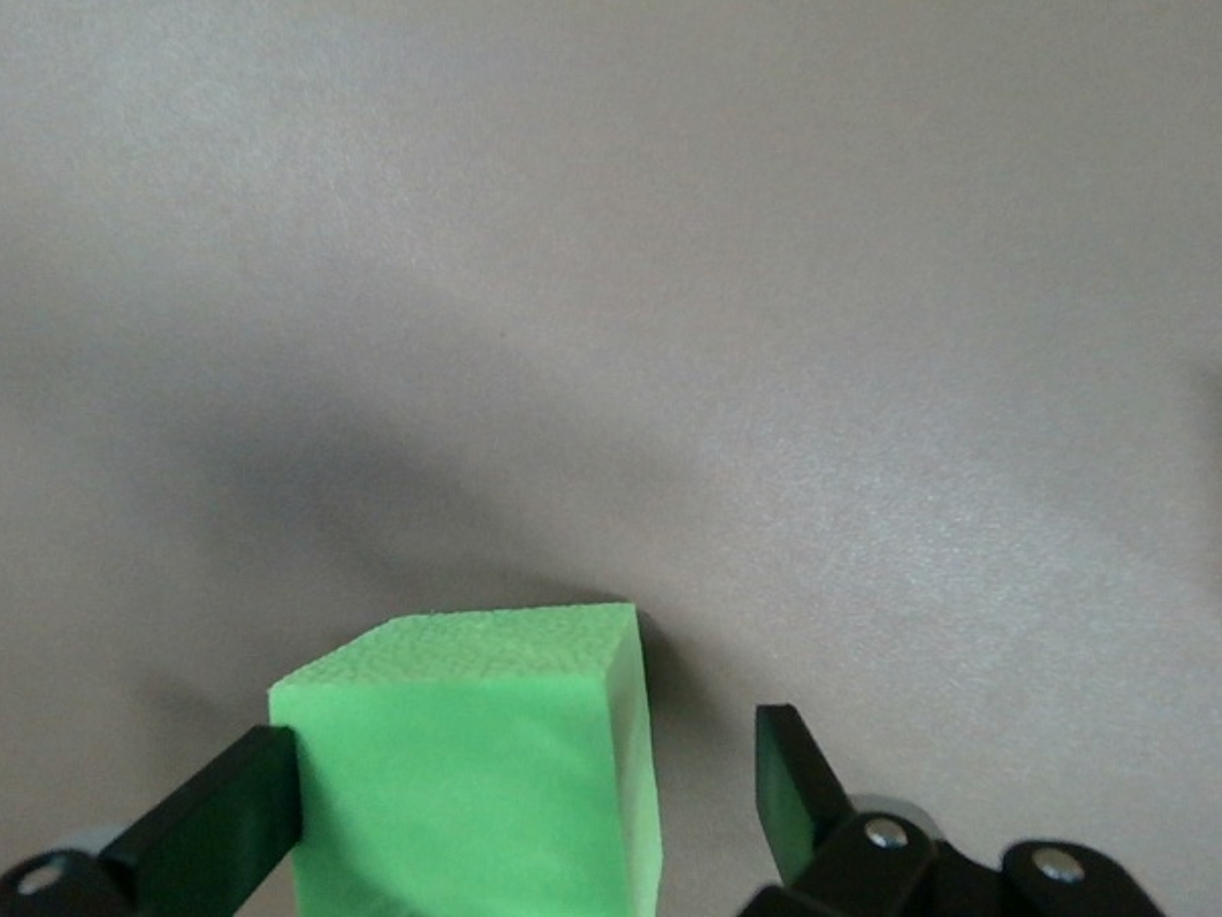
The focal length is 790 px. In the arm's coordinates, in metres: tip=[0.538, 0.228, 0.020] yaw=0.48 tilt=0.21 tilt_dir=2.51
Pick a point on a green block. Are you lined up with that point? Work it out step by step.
Green block: pixel (464, 776)
Spot straight below the gripper: (528, 719)
Offset right in the image ≈ -0.006 m
Offset up in the image ≈ 0.000 m
Image right, in the arm's axes = (cos(yaw), sin(yaw)) = (cos(0.48), sin(0.48)) = (0.887, 0.462)
Image up, in the arm's axes = (-sin(yaw), cos(yaw)) = (-0.462, 0.887)
Move = offset right × image right + offset up × image up = -0.006 × (0.887, 0.462) + 0.000 × (-0.462, 0.887) = (-0.005, -0.003) m
Goal = tip + move = (0.538, 0.228) + (-0.005, -0.003) = (0.533, 0.225) m
Distance to move = √((-0.005)² + (-0.003)²) = 0.006 m
Lined up (within 0.02 m)? 0.006 < 0.02, so yes
